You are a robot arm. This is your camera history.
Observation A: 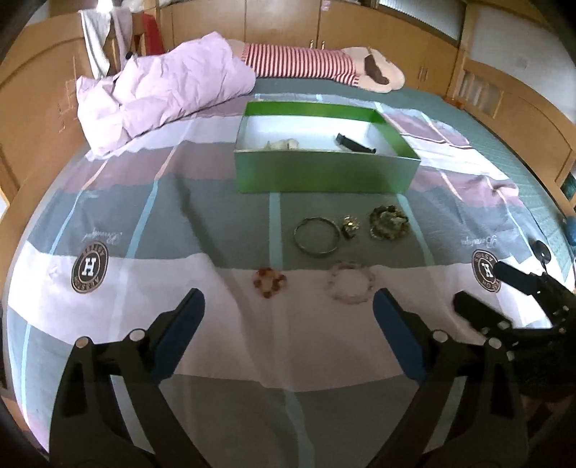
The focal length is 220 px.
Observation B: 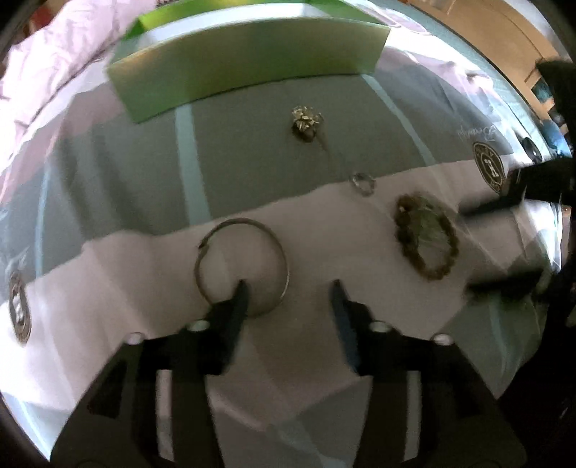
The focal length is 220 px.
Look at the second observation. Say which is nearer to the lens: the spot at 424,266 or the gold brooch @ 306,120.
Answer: the spot at 424,266
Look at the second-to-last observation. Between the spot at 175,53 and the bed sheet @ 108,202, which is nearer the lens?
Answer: the bed sheet @ 108,202
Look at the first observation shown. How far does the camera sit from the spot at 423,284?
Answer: 23.2 cm
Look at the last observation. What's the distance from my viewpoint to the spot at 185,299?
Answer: 11.8 cm
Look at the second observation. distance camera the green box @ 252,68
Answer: 16.0 cm
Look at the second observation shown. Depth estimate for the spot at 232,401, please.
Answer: 9.9 cm
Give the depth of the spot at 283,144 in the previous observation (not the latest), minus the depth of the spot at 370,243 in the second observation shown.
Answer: 22.5 cm
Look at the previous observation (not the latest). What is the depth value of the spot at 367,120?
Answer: 42.2 cm
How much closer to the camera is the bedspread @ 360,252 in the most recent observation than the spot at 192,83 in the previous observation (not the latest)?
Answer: 31.5 cm
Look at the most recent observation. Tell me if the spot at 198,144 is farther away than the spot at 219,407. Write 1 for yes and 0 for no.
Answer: 1
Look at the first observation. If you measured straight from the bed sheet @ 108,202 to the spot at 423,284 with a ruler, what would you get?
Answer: 49.7 cm
